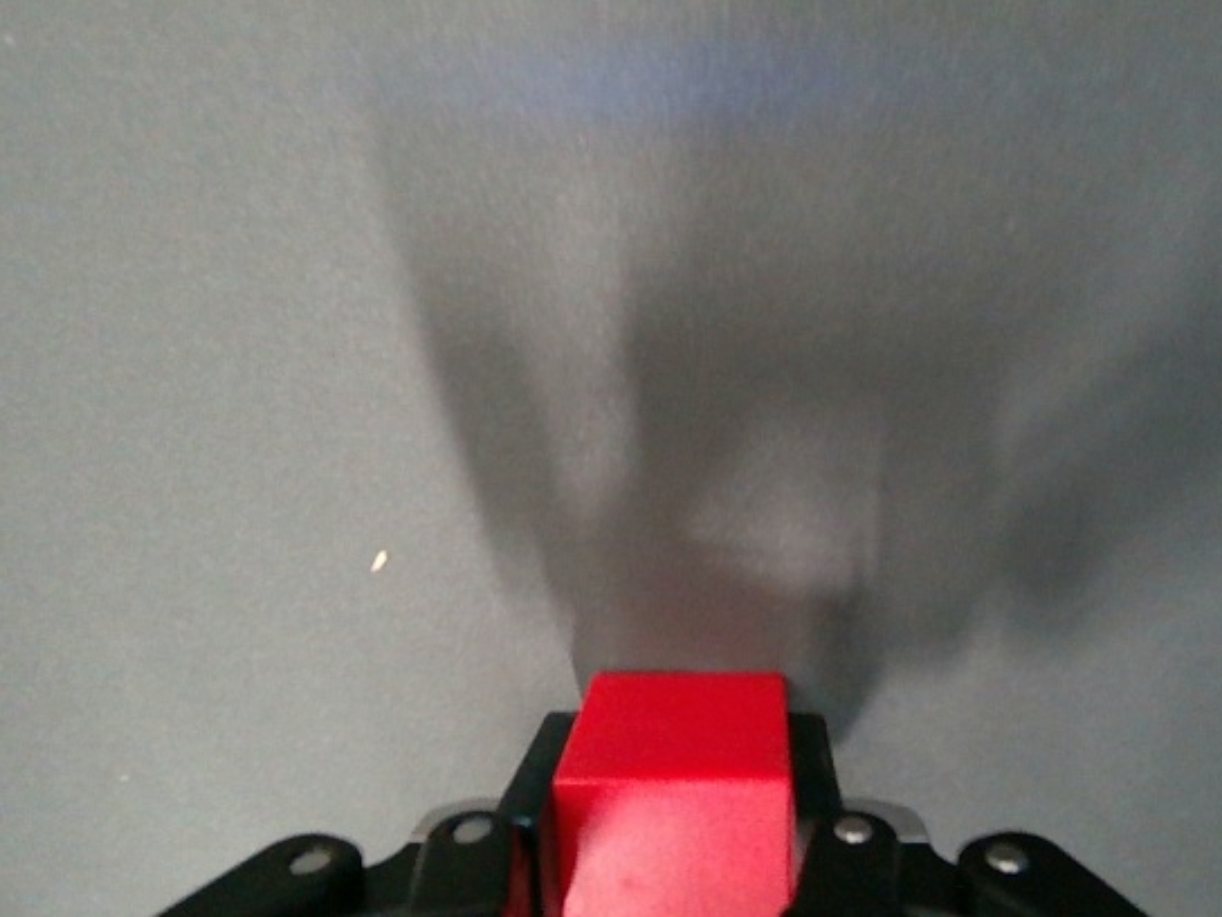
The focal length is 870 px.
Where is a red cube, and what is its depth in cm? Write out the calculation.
Location: (675, 774)
Endpoints: (558, 825), (794, 825)
Size in the image = 794 - 558 = 236 px
Actual size ~ 3.4 cm
Distance = focal length * actual size / size in the image = 870 * 3.4 / 236 = 12.5 cm
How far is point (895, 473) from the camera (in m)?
0.136
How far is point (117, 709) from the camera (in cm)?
17.5
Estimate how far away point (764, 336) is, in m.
0.128
